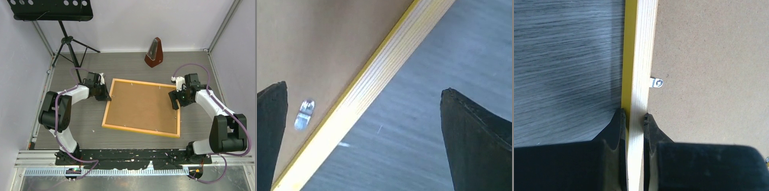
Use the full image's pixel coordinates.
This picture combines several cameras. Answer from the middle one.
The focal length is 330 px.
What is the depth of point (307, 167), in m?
0.230
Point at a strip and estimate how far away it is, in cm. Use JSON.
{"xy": [424, 17], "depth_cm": 18.2}
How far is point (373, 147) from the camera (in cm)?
22.8
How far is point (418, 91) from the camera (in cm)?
20.7
